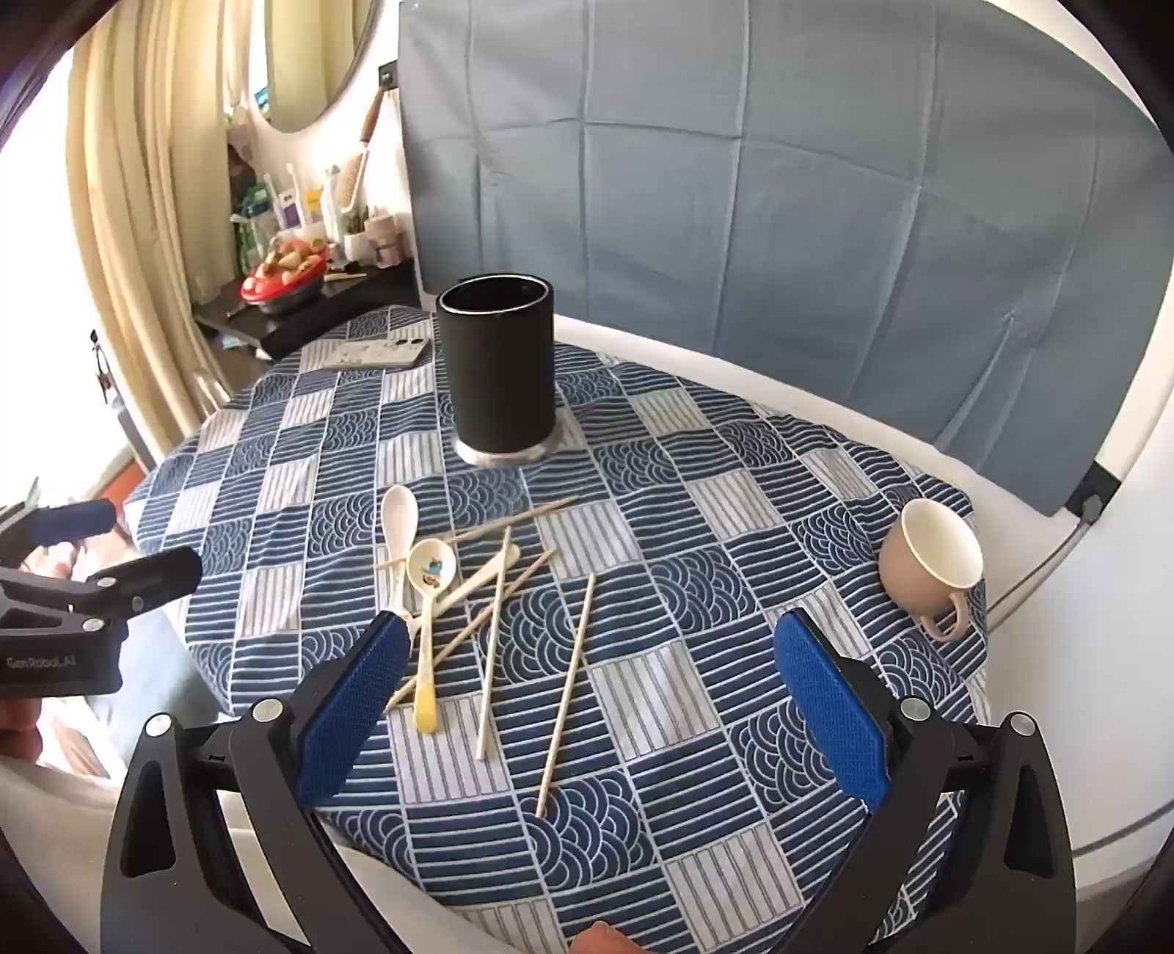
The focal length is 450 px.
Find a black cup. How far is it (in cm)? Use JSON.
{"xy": [495, 319], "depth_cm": 34.1}
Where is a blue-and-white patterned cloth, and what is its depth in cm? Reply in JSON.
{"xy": [695, 820], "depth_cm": 22.3}
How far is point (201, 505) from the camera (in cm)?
39.0
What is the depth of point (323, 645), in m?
0.30
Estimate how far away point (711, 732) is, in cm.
26.6
